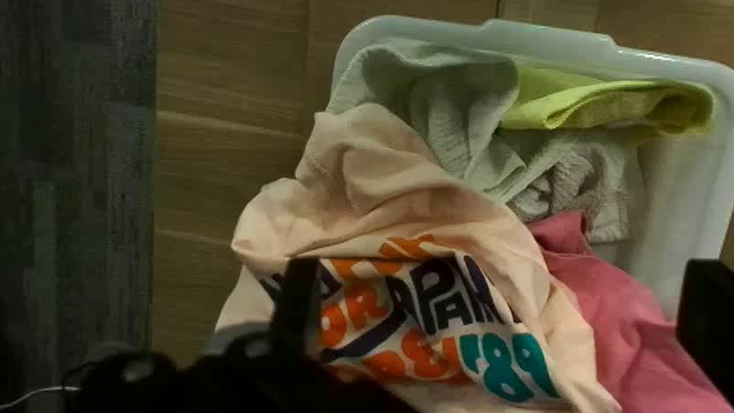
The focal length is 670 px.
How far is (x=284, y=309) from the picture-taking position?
131 mm

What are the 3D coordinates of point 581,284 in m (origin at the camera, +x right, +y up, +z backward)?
(0.158, -0.057, -0.494)

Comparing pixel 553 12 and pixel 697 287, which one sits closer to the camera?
pixel 697 287

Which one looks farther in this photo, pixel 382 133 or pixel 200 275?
pixel 200 275

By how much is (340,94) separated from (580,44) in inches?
6.20

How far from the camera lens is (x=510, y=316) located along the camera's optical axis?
0.410 m

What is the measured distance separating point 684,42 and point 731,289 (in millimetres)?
410

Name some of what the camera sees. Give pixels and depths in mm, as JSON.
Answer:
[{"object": "whitish towel", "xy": [455, 95], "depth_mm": 487}, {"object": "pink t-shirt", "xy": [630, 331], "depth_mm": 460}, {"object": "yellow towel", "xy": [603, 103], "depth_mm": 422}, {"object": "peach t-shirt", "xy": [383, 178], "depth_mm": 445}]

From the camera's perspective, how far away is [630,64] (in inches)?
16.30

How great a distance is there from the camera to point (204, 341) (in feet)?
3.137

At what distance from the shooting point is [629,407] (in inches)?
18.29

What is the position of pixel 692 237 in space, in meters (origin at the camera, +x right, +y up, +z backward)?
(0.218, -0.021, -0.448)

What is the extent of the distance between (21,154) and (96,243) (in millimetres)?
303

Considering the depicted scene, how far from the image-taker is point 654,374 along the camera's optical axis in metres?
0.460

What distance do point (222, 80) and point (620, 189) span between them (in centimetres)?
52.1

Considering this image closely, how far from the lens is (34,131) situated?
5.759ft

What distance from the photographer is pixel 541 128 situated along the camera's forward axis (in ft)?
1.432

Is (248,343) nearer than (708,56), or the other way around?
(248,343)
